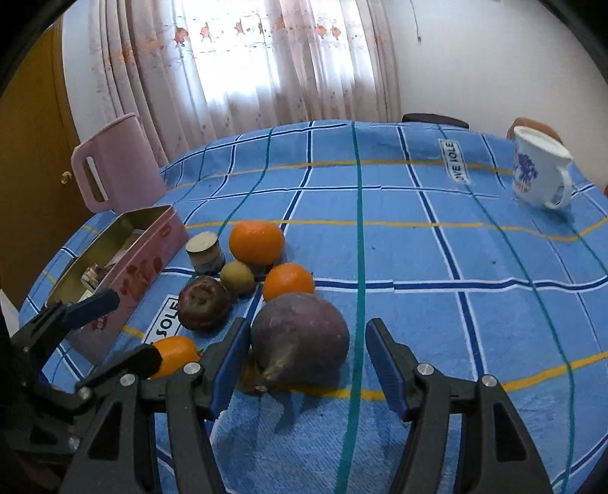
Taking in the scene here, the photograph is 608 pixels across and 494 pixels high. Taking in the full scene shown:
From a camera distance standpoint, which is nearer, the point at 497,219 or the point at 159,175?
the point at 497,219

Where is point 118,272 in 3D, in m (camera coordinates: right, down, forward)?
(-0.180, 0.010, 0.170)

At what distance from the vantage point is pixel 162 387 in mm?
63

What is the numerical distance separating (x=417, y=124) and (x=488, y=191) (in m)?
0.164

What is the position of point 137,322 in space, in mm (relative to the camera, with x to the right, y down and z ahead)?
(-158, 57, 171)

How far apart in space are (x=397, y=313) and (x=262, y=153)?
0.357 meters

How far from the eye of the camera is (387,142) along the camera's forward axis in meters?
0.311

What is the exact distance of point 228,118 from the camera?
1.000m

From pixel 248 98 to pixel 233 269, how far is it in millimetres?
1242

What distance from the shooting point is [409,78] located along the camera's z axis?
1.607 metres

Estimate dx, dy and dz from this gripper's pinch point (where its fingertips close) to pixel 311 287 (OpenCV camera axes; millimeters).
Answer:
(2, -20, 17)

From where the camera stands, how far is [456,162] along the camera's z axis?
27.8cm

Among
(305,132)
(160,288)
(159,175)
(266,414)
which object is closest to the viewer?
(266,414)

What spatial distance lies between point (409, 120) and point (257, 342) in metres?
1.982

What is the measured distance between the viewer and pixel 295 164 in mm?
357

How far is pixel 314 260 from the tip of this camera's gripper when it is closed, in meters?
0.075

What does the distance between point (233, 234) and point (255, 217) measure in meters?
0.079

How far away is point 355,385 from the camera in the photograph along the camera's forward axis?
0.372 ft

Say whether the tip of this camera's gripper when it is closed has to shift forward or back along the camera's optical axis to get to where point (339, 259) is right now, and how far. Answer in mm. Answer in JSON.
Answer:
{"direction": "forward", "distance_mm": 61}

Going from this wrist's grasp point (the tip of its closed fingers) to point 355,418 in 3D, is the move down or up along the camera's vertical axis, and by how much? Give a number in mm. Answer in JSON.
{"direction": "down", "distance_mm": 45}

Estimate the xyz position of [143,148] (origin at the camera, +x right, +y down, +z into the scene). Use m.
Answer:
(-0.342, -0.238, 0.358)

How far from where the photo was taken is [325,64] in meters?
1.169

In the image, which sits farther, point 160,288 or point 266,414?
point 160,288

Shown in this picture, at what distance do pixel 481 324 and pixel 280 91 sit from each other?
4.844 ft

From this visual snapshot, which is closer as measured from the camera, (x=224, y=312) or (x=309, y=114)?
(x=224, y=312)

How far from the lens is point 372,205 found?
242 mm

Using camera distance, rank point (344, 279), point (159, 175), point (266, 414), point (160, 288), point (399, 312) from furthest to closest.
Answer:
point (159, 175), point (160, 288), point (344, 279), point (399, 312), point (266, 414)
